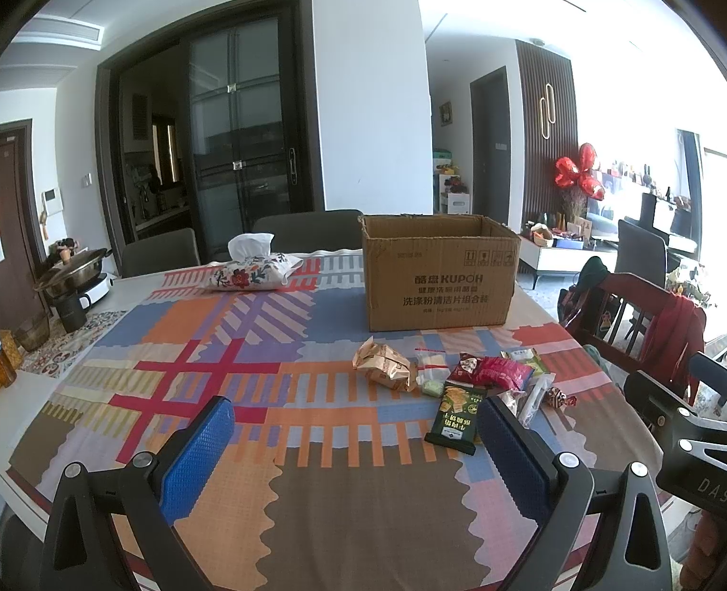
<question>distance camera the white pillar at pixel (371,101)</question>
<answer>1.3 metres</answer>
<question>Straight-line distance, the surface at (419,216) to the white pillar at pixel (371,101)?</question>
<answer>1.2 metres</answer>
<question>Please compute the straight-line distance between the surface at (490,167) and the surface at (520,183).</question>
<answer>0.8 metres</answer>
<question>closer to camera: the surface at (490,167) or the surface at (420,334)?</question>
<answer>the surface at (420,334)</answer>
